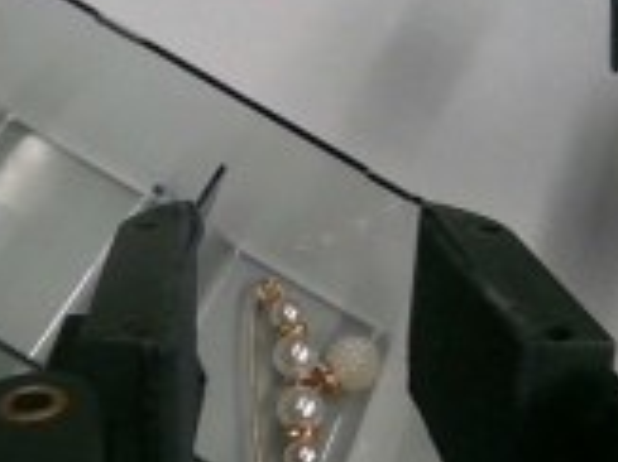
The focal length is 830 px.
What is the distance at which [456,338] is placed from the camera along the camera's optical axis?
0.090 metres

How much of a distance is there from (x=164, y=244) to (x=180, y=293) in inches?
0.42

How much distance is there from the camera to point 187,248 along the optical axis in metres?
0.095

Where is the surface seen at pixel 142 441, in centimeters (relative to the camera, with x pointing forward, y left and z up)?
(7.6, 1.6, -2.0)

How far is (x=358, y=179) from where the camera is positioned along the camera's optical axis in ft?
0.537

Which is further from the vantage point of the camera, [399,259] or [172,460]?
[399,259]

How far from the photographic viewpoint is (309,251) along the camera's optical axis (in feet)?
0.622

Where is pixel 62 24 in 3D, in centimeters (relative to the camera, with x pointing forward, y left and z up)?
(16.3, 5.0, 4.2)

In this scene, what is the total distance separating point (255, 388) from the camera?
0.595 feet

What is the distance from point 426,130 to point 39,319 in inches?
5.00

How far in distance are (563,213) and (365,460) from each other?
0.105 m

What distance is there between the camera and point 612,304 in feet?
0.773

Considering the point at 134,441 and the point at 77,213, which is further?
the point at 77,213

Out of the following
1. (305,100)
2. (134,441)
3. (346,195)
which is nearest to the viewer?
(134,441)

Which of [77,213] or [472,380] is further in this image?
[77,213]

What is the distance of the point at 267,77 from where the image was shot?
23.2 centimetres

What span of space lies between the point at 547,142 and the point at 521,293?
0.190 meters

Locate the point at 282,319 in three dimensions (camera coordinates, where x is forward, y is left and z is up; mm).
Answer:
(191, 7, -21)

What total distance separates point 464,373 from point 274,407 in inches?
3.88

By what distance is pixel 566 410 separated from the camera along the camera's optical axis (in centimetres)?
7.6

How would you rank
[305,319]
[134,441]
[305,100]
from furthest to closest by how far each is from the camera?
[305,100]
[305,319]
[134,441]

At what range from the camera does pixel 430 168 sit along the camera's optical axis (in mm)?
237
